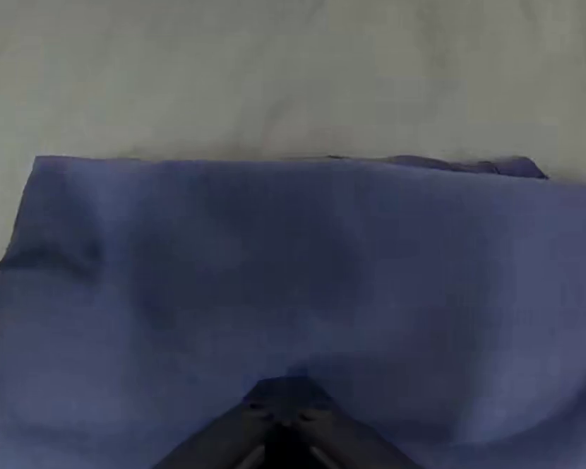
Tell me the distance from the viewpoint to the spot at column 101, row 458. Roughly is fine.
That's 13cm.
dist the spot at column 303, row 401 to the spot at column 145, row 393? Roughly is fine.
roughly 7cm
What's the z-distance of the spot at column 160, row 114 from the camera? Roughly is fine.
The depth is 19cm.
